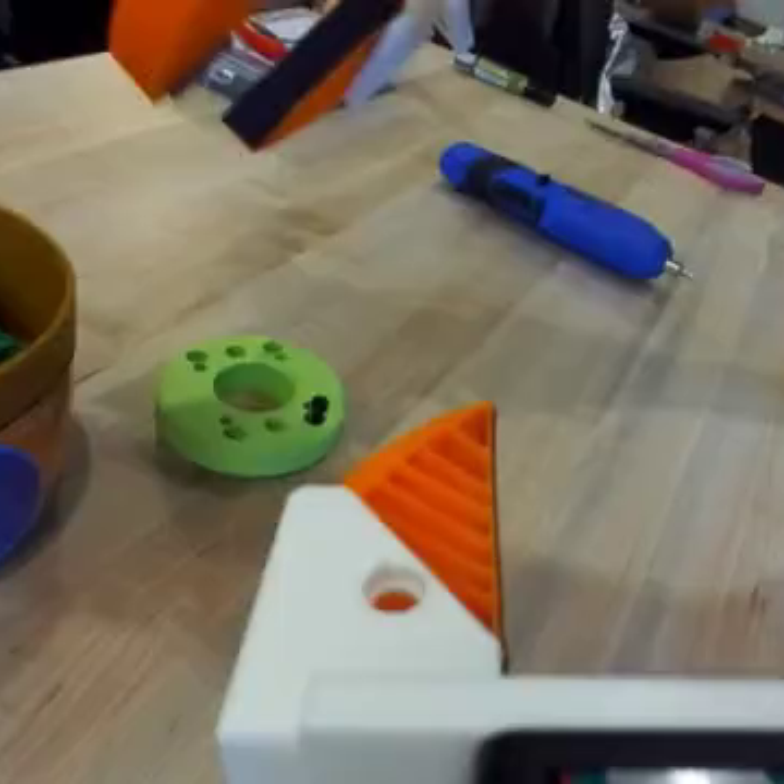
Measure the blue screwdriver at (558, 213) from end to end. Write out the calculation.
Real size ≈ 22.2 cm
Opposite edges: (441, 161), (686, 270)
Size in pixels = √((686 − 441)² + (270 − 161)²) = 268 px
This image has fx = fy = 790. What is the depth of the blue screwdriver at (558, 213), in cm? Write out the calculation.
Distance from the camera = focal length × real size ÷ size in pixels = 790 × 22.2 ÷ 268 = 65.4 cm
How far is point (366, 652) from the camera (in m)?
0.097
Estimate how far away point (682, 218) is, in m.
0.762
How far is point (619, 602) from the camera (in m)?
0.367
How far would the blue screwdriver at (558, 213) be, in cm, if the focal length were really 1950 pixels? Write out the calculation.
Distance from the camera = focal length × real size ÷ size in pixels = 1950 × 22.2 ÷ 268 = 161.5 cm
